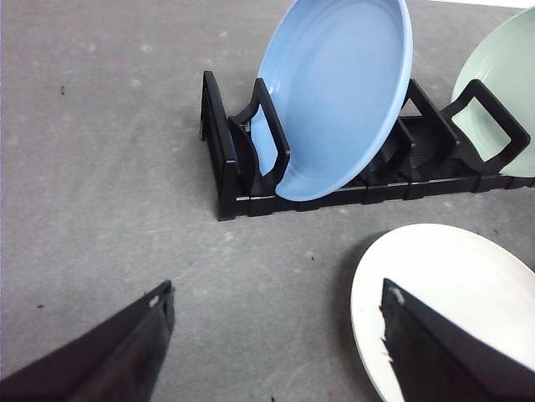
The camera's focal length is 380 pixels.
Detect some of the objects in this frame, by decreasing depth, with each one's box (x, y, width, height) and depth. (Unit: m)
1. light green plate: [452, 8, 83, 170]; 0.470 m
2. black dish rack: [201, 71, 334, 149]; 0.439 m
3. white plate: [351, 224, 184, 178]; 0.362 m
4. blue plate: [251, 0, 161, 201]; 0.350 m

